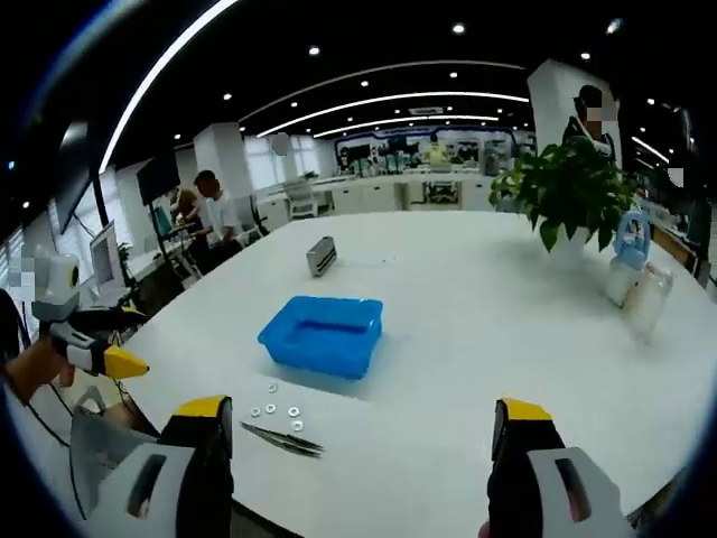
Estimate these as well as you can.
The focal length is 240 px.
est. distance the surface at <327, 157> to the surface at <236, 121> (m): 2.2
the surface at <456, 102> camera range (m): 3.5
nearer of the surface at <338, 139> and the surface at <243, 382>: surface at <243, 382>
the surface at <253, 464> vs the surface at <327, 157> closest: surface at <253, 464>
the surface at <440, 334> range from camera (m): 0.3
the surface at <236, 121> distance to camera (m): 2.8
